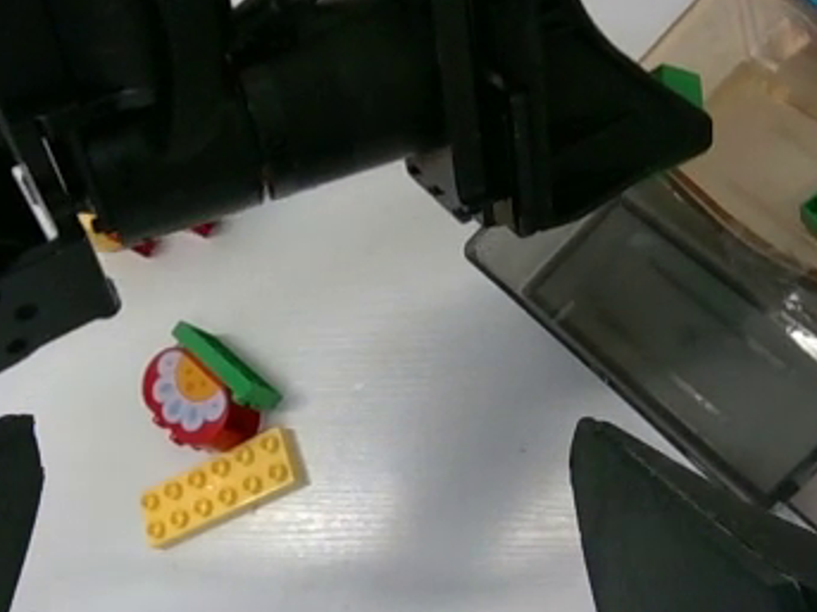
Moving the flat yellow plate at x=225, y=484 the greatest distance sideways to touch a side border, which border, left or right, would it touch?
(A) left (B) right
B
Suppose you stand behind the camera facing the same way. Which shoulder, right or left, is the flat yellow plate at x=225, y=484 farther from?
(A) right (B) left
A
